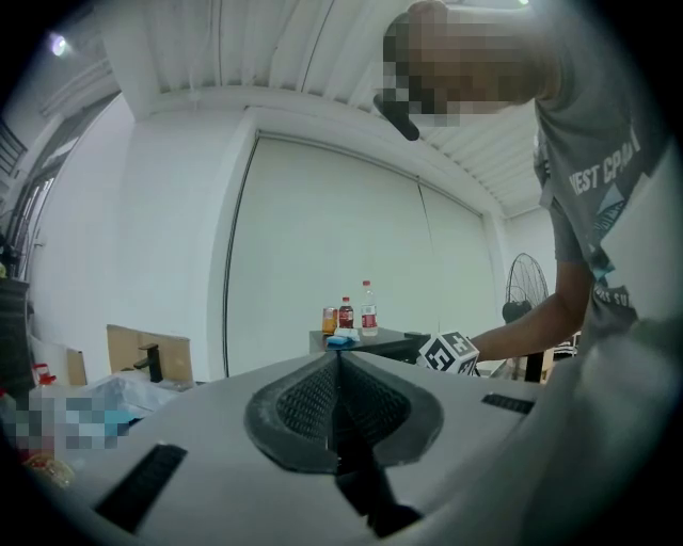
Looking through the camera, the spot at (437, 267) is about 140.6 centimeters away.
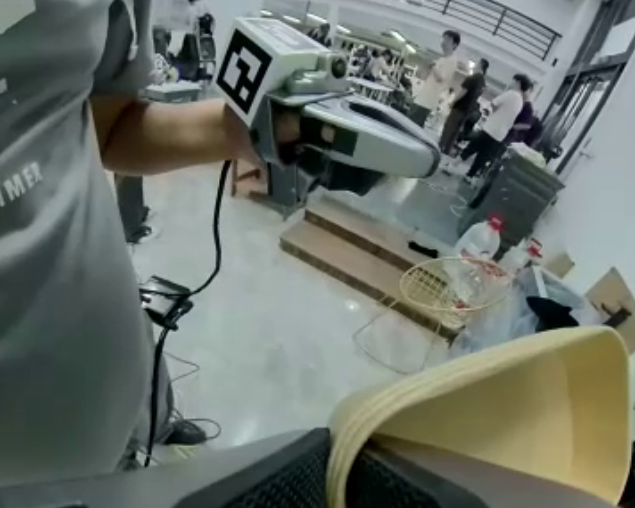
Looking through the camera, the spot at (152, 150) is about 31.2 centimeters away.
